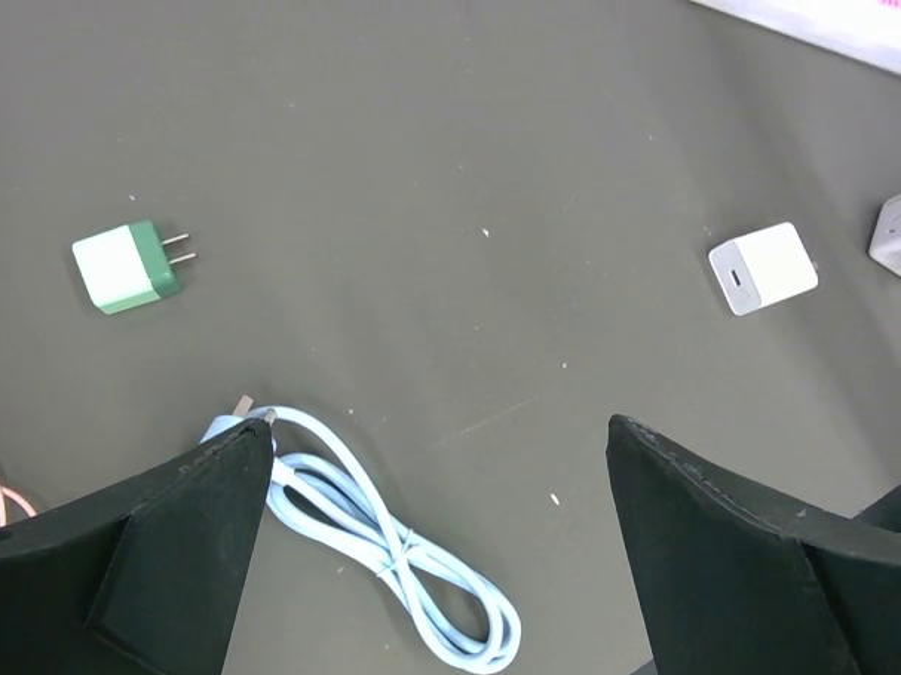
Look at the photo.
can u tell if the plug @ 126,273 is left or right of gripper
I'd say left.

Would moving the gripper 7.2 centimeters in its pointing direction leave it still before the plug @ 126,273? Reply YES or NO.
YES

